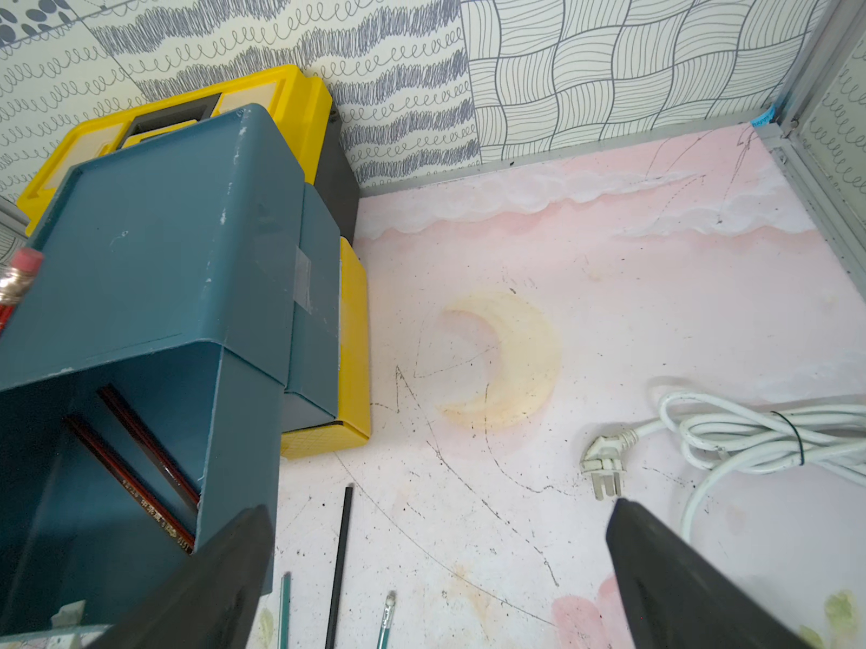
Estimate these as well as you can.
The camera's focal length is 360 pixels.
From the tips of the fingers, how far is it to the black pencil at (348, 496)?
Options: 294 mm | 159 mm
294 mm
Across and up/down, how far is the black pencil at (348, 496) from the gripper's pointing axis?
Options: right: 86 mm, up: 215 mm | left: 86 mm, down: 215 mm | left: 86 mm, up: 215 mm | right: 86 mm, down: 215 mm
left: 86 mm, down: 215 mm
